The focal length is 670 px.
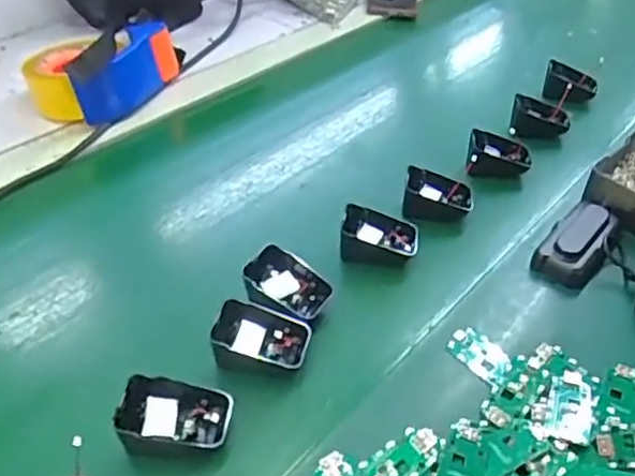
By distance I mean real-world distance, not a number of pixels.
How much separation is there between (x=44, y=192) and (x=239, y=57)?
32.5cm

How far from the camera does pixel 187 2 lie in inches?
38.50

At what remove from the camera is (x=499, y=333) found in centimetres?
54.1

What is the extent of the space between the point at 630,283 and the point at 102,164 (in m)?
0.554

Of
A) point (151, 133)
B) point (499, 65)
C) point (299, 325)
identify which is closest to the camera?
point (299, 325)

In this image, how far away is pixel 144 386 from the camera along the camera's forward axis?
476mm

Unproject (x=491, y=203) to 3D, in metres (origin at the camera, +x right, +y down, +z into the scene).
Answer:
(0.186, -0.037, 0.698)

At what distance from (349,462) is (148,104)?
1.625 ft

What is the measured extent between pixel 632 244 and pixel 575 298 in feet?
0.324

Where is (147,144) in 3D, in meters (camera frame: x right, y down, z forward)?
(-0.198, -0.112, 0.834)

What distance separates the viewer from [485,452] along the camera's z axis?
45.0 cm

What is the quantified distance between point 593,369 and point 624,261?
138 mm

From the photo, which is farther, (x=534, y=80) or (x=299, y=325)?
(x=534, y=80)

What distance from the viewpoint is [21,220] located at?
702 millimetres

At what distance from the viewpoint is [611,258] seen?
1.943ft

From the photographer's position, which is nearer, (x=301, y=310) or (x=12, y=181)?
(x=301, y=310)

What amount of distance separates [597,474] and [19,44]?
835 millimetres

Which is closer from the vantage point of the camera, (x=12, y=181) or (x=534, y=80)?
(x=12, y=181)

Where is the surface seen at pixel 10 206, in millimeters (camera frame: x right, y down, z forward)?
(-286, -31, 689)

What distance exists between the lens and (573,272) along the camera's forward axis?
568 mm

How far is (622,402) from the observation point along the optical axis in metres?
0.487

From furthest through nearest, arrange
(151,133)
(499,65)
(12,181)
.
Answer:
(499,65) → (151,133) → (12,181)

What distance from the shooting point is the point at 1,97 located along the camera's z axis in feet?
2.684
